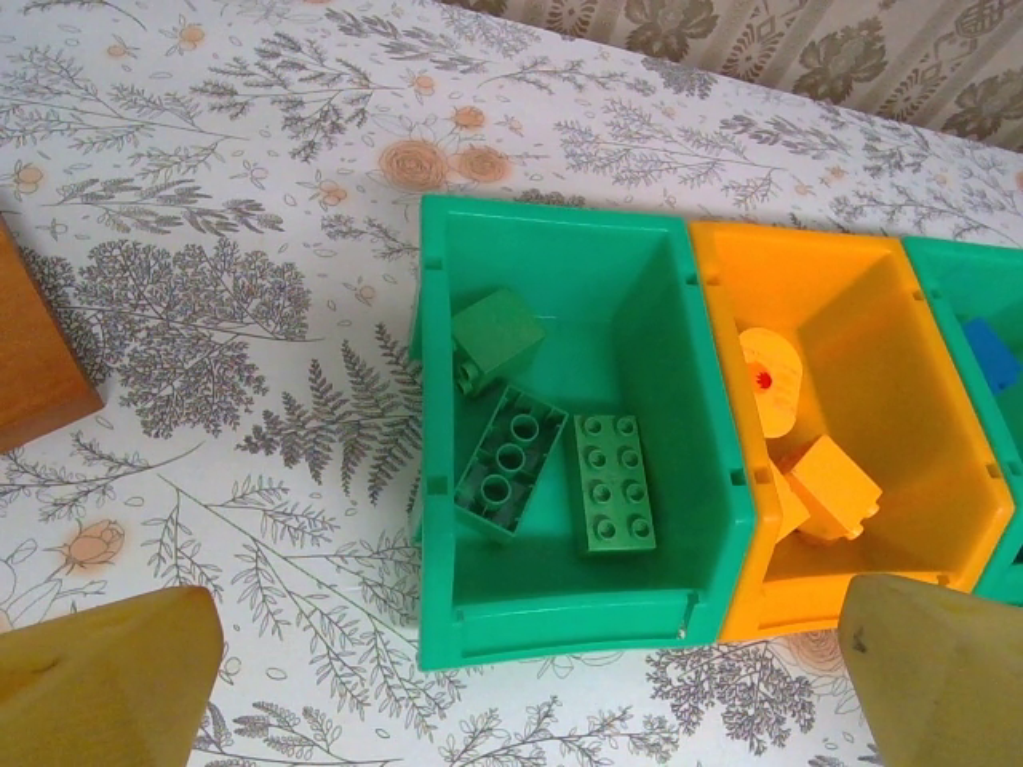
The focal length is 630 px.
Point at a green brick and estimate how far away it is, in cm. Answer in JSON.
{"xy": [523, 430], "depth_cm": 28.9}
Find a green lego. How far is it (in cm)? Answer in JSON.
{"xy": [499, 334], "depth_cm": 28.9}
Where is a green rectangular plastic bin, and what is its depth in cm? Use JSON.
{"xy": [609, 283], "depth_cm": 30.9}
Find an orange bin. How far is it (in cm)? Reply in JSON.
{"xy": [883, 390], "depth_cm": 31.1}
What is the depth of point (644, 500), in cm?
28.1
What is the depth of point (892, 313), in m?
0.30
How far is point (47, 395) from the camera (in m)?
0.25
